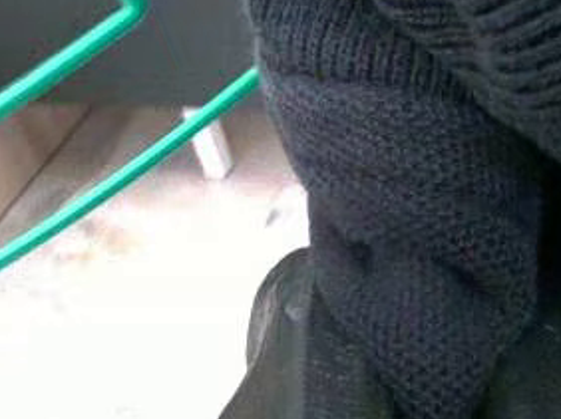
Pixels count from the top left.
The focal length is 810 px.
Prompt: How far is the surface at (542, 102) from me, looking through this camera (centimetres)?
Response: Estimated at 6cm.

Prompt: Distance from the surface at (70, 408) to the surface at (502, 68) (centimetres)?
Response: Roughly 102cm in a straight line.

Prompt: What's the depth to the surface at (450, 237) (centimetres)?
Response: That's 6cm.

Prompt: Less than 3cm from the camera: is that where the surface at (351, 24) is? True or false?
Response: False.

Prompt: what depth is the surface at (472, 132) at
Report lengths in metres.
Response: 0.06m from the camera.

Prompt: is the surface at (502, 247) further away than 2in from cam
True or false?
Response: True.

